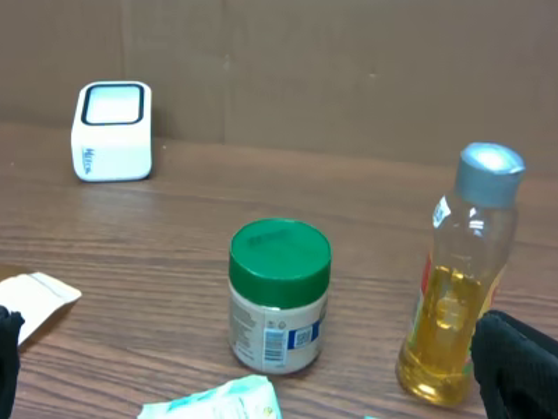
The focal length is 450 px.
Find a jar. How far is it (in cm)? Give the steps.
Location: (281, 252)
Endpoints: (279, 219), (279, 373)
Apparent span = 373 − 219 = 154 px
Actual span ≈ 9.9 cm
Depth = focal length × actual span / apparent span = 450 × 9.9 / 154 = 28.9 cm
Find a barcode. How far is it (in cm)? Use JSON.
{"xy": [275, 335], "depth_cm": 28.0}
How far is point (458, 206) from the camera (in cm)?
24.4
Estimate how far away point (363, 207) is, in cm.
50.5
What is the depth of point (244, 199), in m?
0.514
